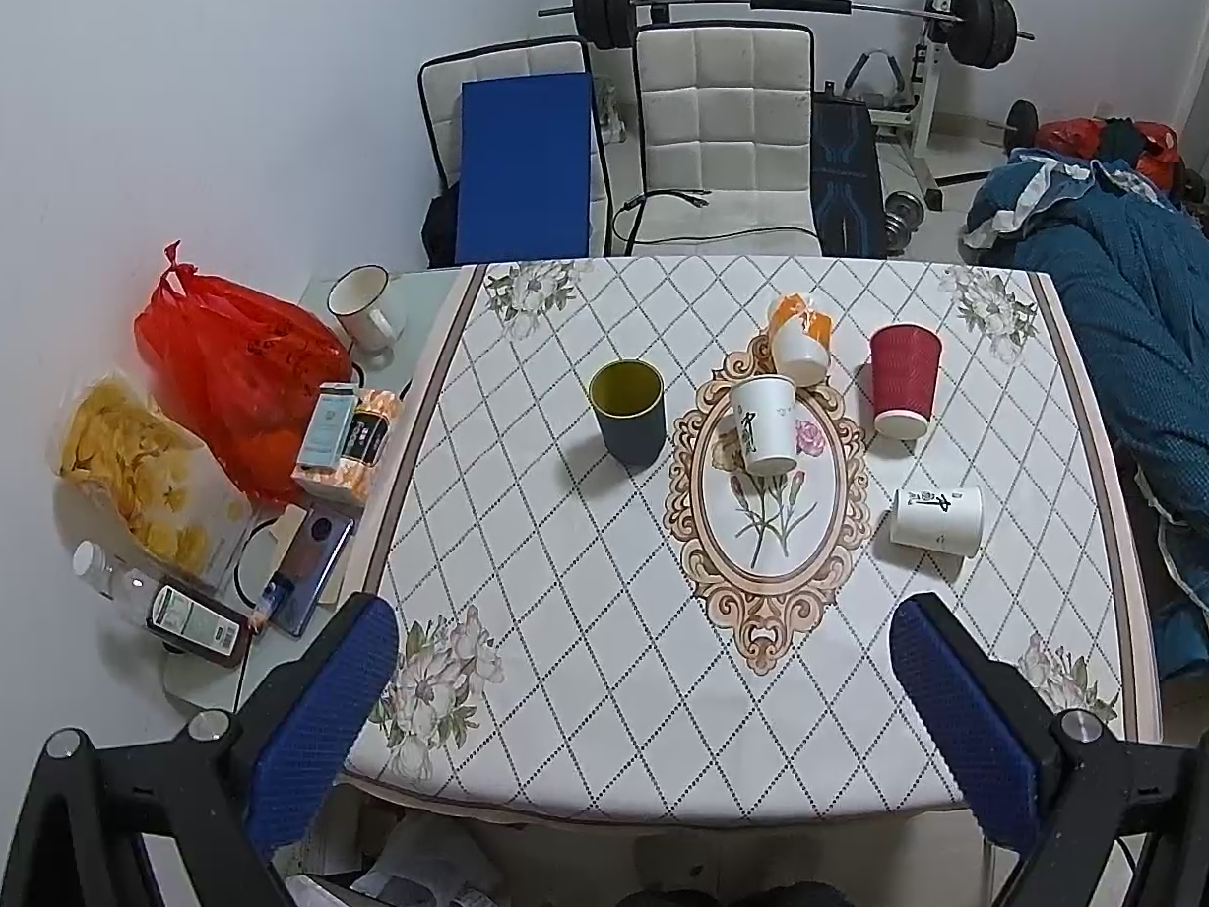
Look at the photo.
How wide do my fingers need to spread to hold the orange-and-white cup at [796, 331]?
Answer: 69 mm
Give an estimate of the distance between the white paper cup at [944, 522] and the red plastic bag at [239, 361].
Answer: 795 mm
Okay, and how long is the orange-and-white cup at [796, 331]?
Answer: 105 mm
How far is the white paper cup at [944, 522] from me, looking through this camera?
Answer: 527 mm
